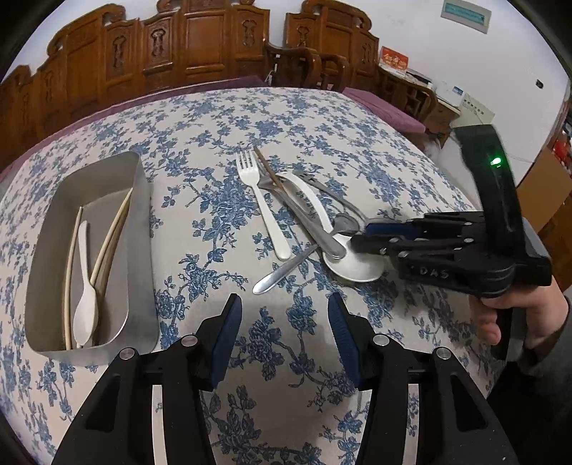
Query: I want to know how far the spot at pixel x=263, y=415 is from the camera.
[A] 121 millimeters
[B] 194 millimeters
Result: A
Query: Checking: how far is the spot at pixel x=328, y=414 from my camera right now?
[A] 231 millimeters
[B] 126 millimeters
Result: B
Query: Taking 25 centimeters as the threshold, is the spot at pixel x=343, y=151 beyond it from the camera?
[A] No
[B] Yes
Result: B
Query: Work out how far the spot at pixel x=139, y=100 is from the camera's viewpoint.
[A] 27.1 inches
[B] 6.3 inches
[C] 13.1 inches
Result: A
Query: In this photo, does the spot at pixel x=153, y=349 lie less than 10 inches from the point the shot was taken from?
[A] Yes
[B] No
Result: A
